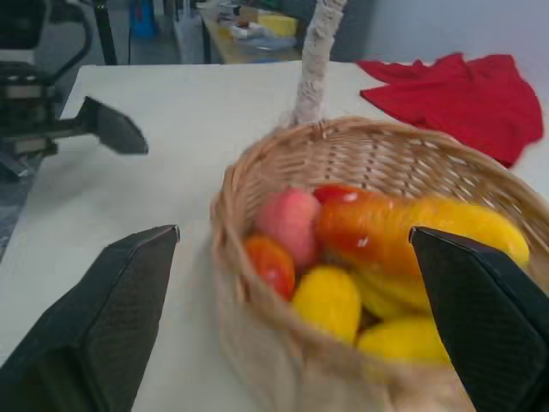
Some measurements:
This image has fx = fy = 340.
Question: Camera-to-pixel x=347, y=327 range in centimeters?
Answer: approximately 17.9cm

Question: I'm wondering how far pixel x=347, y=327 is from pixel x=521, y=335. I need it in centimeters.
Answer: approximately 12.6cm

Question: I'd like to know the distance between pixel x=54, y=194 and pixel x=227, y=172. I need it in centimeters.
Answer: approximately 19.7cm

Question: Range to pixel x=341, y=306 in centimeters?
Answer: approximately 18.8cm

Question: Which lies at the greater depth: pixel x=340, y=148 or pixel x=227, y=172?
Answer: pixel x=340, y=148

Question: If I'm looking through this camera, how far away is pixel x=54, y=194 in centimeters?
Answer: approximately 30.2cm

Question: what is distance of pixel x=389, y=74 to the camera
I need it in centimeters.
Answer: approximately 66.4cm

